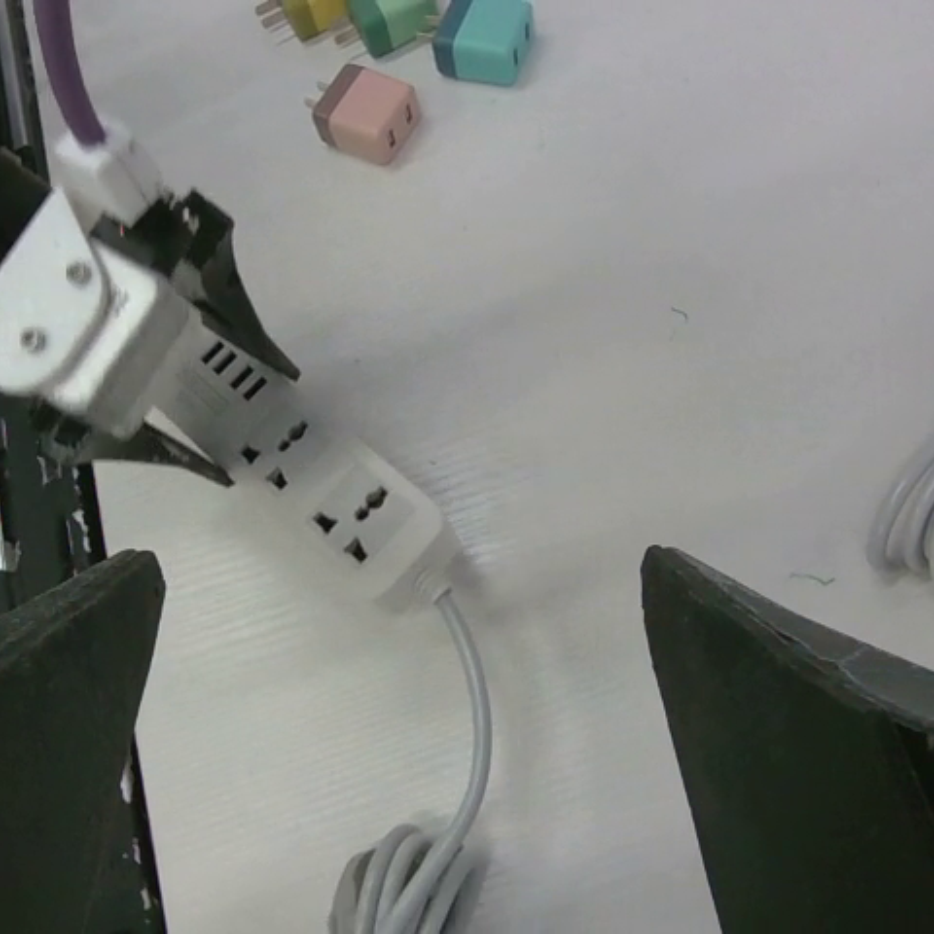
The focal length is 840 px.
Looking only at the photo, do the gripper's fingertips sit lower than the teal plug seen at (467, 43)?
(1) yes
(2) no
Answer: (1) yes
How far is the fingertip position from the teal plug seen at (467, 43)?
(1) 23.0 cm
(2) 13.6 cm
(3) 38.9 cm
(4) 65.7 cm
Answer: (3) 38.9 cm
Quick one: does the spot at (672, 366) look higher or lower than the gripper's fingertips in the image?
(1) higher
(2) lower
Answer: (1) higher
